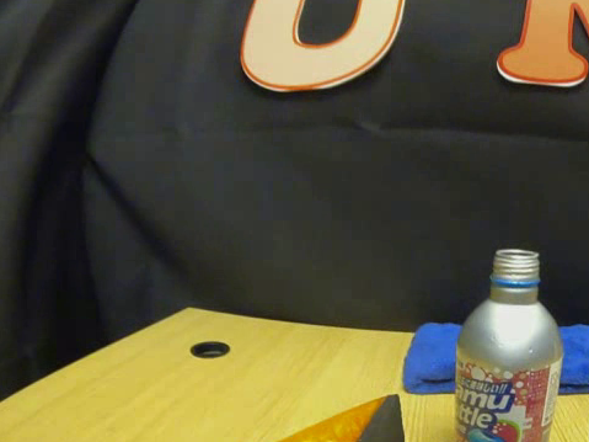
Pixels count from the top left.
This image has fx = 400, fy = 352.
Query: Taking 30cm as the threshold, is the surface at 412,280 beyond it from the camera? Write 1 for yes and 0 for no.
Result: 1
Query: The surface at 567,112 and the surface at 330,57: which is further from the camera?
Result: surface at 330,57
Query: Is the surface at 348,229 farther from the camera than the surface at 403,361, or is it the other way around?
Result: surface at 348,229
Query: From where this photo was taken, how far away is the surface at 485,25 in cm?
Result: 41.4
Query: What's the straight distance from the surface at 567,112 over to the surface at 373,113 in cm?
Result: 25.1
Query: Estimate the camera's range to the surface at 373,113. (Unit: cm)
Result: 49.4
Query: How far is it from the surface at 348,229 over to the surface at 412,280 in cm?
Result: 11.7
